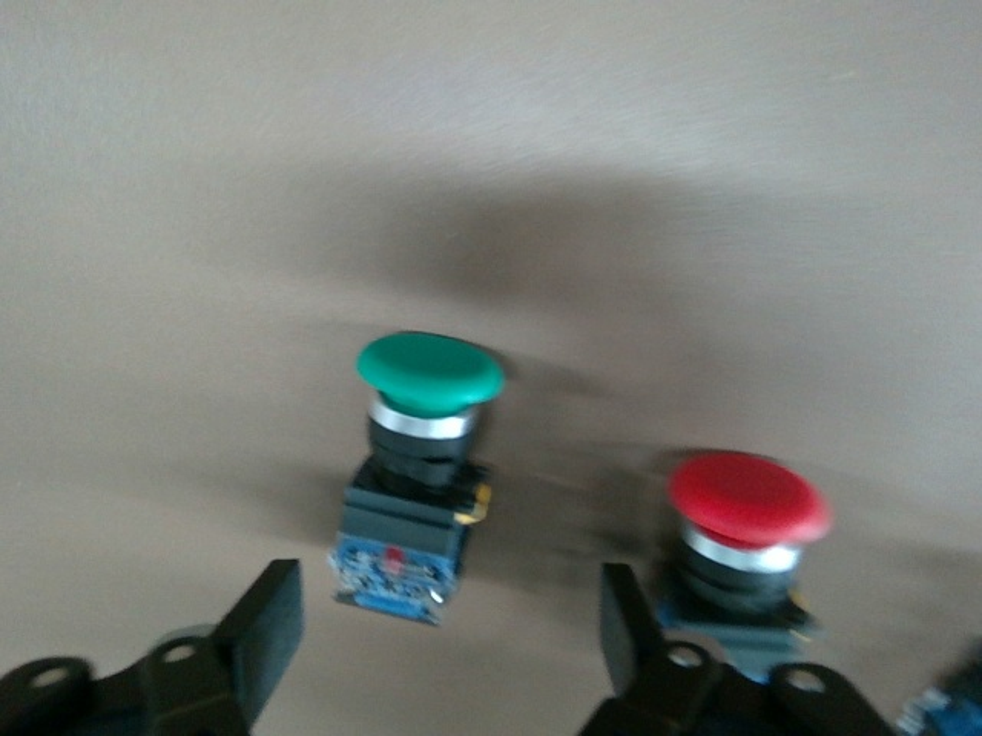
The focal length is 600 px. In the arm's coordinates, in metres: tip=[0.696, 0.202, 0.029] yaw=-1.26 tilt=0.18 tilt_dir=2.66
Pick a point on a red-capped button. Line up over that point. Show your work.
Red-capped button: at (744, 529)
Going straight down, the gripper lands at: (460, 573)
Offset right in the picture ≈ 0.075 m
Offset up in the picture ≈ 0.021 m
Picture right, in the arm's axes = (cos(yaw), sin(yaw)) = (cos(-1.26), sin(-1.26)) = (0.306, -0.952)
Picture up, in the arm's axes = (-sin(yaw), cos(yaw)) = (0.952, 0.306)
Move = offset right × picture right + offset up × picture up = 0.075 × (0.306, -0.952) + 0.021 × (0.952, 0.306) = (0.043, -0.065) m
Target = tip + move = (0.696, 0.202) + (0.043, -0.065) = (0.739, 0.137) m
Distance to move = √(0.043² + (-0.065)²) = 0.078 m
Already lined up (within 0.02 m)? 0.078 ≥ 0.02, so no
